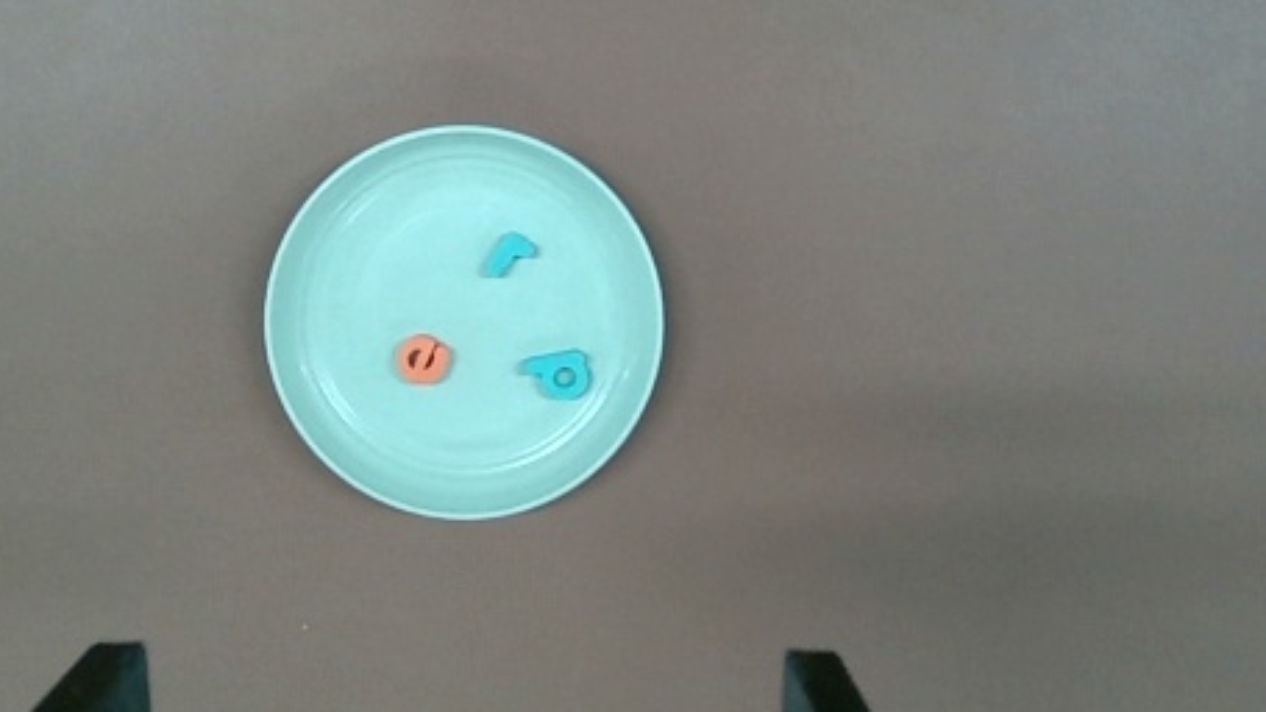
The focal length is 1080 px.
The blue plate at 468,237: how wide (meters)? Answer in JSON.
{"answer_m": 0.197}

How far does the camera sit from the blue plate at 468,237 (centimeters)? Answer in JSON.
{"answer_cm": 55.3}

